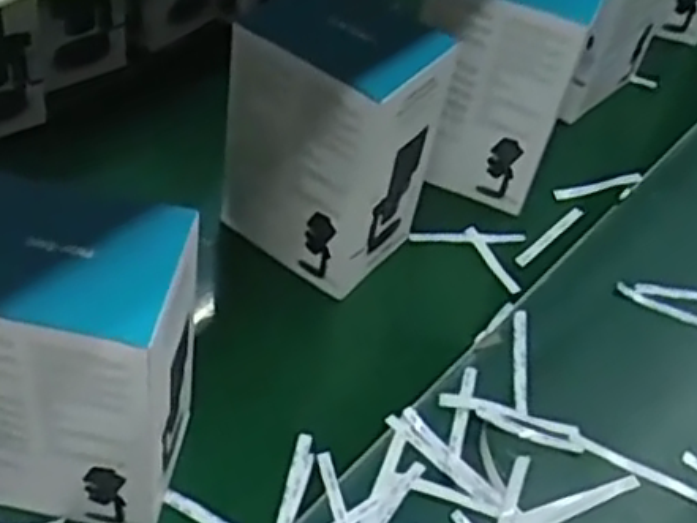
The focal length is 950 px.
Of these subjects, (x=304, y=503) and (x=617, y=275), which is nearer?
(x=304, y=503)

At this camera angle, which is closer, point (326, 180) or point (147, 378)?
point (147, 378)

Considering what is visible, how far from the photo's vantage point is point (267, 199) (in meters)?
0.855

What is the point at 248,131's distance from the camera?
0.821 m

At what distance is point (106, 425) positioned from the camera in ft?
1.928

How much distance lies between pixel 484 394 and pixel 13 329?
1.370 ft

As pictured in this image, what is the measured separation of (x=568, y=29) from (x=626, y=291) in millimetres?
256

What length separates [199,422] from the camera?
97.2 centimetres

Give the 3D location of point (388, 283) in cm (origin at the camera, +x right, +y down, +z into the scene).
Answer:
(4.8, 2.7, 116.8)

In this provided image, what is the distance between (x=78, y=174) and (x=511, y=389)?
0.539 metres

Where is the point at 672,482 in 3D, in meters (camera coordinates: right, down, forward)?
(0.259, 0.177, 0.786)

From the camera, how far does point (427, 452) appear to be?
0.765 meters

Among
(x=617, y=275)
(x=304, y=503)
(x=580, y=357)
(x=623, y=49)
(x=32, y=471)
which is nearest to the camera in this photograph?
(x=32, y=471)

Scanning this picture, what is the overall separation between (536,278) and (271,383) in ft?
0.930

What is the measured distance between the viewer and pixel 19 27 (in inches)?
34.61

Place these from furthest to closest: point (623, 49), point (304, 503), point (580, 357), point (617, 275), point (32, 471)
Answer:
point (623, 49)
point (617, 275)
point (580, 357)
point (304, 503)
point (32, 471)

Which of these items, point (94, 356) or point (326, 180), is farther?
point (326, 180)

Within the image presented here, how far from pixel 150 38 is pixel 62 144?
155 millimetres

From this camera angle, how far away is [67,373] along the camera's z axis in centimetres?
54.7

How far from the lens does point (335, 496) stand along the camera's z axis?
72.4 cm

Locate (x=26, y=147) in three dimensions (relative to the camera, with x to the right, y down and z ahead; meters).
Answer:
(-0.356, -0.126, 1.023)

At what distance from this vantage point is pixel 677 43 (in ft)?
4.167

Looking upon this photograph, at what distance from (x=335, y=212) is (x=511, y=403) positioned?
219 millimetres
